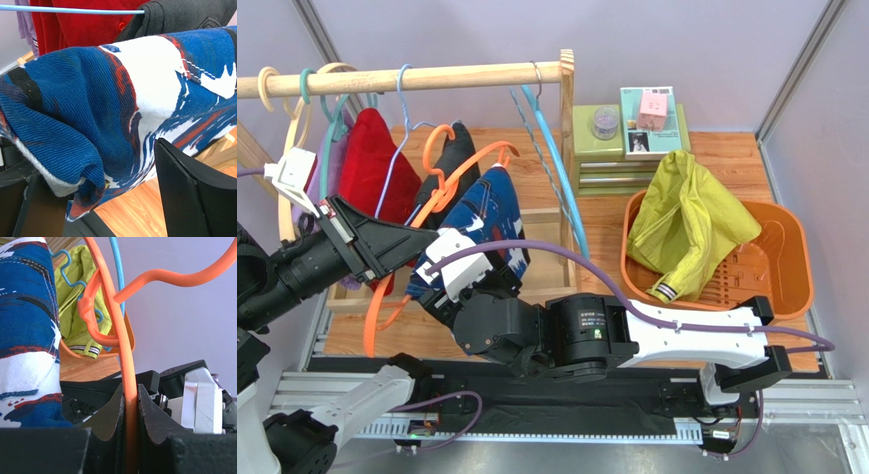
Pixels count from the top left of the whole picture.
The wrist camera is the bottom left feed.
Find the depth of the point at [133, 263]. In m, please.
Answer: I'd estimate 0.948 m.
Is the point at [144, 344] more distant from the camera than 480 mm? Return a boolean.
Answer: true
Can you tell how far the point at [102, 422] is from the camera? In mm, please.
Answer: The camera is 80 mm from the point at [102, 422].
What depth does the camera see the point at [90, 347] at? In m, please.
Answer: Close to 0.605 m.
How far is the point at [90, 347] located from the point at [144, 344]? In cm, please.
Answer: About 43.2 cm.
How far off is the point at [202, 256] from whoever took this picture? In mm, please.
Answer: The camera is 790 mm from the point at [202, 256].
